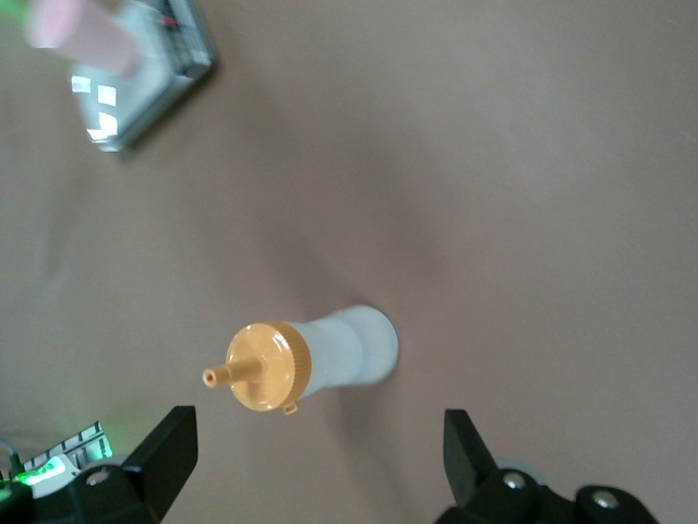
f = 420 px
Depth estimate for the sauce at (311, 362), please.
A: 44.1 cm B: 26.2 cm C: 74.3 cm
B
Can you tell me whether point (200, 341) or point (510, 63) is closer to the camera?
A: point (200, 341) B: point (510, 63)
B
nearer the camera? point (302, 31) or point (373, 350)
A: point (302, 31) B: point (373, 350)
B
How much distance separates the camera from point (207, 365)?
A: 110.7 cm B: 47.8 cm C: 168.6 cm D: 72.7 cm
B
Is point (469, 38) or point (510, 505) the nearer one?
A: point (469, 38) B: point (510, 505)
B
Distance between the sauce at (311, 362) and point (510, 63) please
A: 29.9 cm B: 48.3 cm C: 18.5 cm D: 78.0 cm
A
